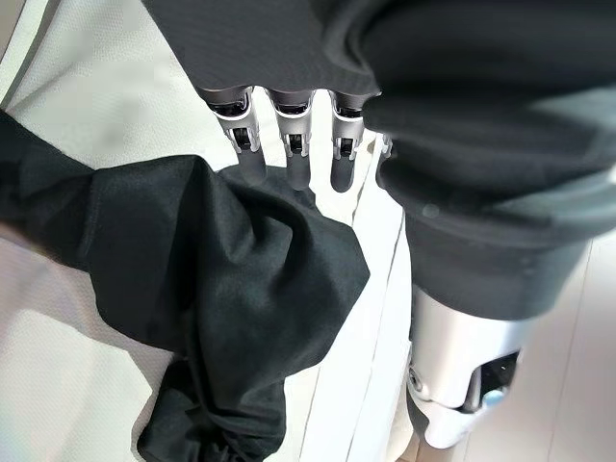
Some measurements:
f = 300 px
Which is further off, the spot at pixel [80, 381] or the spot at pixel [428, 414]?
The spot at pixel [80, 381] is the farther one.

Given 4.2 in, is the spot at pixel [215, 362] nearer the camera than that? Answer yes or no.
no

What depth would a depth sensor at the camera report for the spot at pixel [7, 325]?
Depth: 9.7 in.

